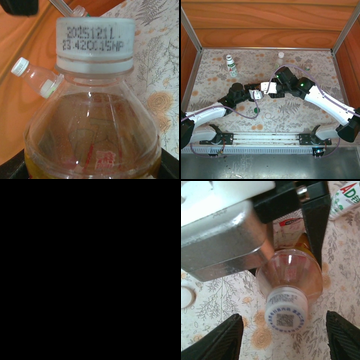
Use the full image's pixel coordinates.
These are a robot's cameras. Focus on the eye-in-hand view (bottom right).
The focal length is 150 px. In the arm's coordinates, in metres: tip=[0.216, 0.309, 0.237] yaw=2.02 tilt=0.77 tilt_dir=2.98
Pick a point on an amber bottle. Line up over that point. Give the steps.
Amber bottle: pixel (290, 273)
Where the gripper would land: (283, 318)
Gap right in the picture ≈ 0.015 m
Gap up in the picture ≈ 0.032 m
Picture right, in the arm's axes = (cos(yaw), sin(yaw)) = (cos(2.02), sin(2.02)) = (-0.434, 0.901)
Picture up, in the arm's axes = (-sin(yaw), cos(yaw)) = (-0.901, -0.434)
Move = gap right × picture right + gap up × picture up = 0.015 × (-0.434, 0.901) + 0.032 × (-0.901, -0.434) = (-0.035, 0.000) m
Goal = tip + move = (0.216, 0.309) + (-0.035, 0.000) = (0.181, 0.309) m
Distance to move = √((-0.035)² + 0.000²) = 0.035 m
Lined up before the move (within 0.02 m)? 0.035 ≥ 0.02, so no
